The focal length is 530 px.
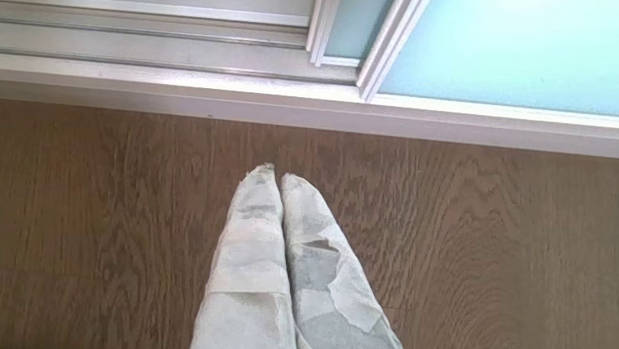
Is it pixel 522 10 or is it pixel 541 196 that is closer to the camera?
pixel 522 10

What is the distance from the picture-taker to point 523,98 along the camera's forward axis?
0.612 meters

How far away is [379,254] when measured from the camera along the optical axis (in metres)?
0.648

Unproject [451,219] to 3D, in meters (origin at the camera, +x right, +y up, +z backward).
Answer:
(0.171, -0.057, -0.673)

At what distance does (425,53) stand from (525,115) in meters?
0.186

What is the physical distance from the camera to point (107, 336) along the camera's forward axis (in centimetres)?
57.3

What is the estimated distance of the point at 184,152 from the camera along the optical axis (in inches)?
25.45

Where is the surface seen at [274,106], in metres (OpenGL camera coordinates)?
(-0.043, 0.080, -0.636)

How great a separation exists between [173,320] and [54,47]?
34.9cm

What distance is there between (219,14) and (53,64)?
0.203 metres

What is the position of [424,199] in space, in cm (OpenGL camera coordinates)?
(13.9, -3.2, -67.5)

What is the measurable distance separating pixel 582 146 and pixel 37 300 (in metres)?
0.688

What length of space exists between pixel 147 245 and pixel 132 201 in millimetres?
58

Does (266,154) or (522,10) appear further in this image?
(266,154)

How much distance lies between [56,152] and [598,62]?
58.7cm

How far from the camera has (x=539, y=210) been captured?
693mm

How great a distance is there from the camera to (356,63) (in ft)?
2.033

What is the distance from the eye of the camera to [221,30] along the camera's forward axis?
2.055 feet

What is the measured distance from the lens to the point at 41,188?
1.996ft

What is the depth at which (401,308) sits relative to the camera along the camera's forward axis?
635mm
